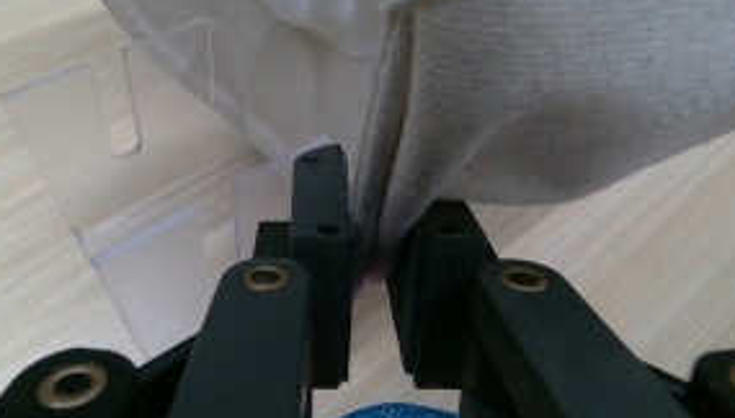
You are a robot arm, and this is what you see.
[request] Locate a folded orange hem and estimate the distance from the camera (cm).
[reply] Folded orange hem not visible
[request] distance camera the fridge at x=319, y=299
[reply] No fridge in this image
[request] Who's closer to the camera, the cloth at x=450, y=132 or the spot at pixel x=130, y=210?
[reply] The cloth at x=450, y=132
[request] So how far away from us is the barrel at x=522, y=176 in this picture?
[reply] No barrel visible
